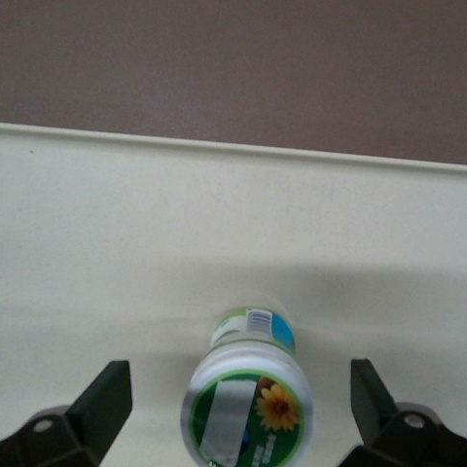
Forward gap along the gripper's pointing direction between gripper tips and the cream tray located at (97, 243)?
0.078 meters
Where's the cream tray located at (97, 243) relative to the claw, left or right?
Left
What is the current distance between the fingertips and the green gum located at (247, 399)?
0.014 meters
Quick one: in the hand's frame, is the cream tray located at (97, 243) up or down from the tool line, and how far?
Up 0.038 meters
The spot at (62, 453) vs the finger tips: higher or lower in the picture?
Lower
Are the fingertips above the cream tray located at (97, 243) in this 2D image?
No
